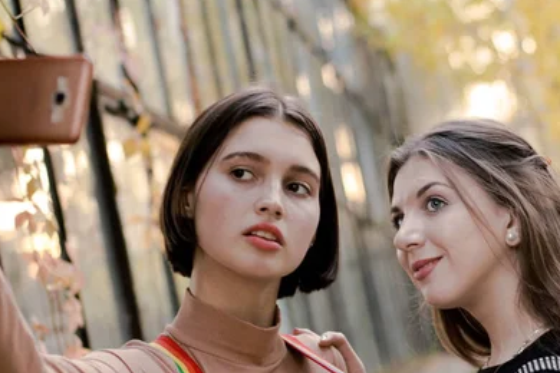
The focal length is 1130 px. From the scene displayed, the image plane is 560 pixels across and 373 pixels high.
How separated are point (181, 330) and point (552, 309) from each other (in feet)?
2.56

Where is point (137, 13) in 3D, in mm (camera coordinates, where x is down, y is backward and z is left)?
(-705, -4641, 582)

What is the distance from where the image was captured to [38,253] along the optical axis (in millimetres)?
2844

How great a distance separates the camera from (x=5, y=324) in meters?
1.37

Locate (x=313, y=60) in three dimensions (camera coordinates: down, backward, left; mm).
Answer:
(-1153, -10403, -310)

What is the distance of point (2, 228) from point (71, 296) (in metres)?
0.26

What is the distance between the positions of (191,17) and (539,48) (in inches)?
248

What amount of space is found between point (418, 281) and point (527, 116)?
424 inches

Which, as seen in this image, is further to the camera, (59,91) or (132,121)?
(132,121)

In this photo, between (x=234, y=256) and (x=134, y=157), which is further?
(x=134, y=157)

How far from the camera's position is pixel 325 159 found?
86.8 inches

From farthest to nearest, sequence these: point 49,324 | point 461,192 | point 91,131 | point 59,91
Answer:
point 91,131, point 49,324, point 461,192, point 59,91

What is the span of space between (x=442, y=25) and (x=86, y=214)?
8.30 metres

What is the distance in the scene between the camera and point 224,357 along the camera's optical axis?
6.55 feet

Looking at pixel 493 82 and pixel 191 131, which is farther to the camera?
pixel 493 82

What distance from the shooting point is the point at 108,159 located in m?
3.85

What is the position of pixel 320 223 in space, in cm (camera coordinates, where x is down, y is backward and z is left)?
(7, -229, -8)

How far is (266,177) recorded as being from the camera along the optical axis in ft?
6.68

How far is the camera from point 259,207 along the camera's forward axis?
198cm

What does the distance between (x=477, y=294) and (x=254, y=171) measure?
62 cm

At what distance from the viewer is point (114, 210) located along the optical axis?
3817 mm

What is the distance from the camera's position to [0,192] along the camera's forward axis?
278 centimetres

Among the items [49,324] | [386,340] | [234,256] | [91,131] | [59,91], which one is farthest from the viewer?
[386,340]
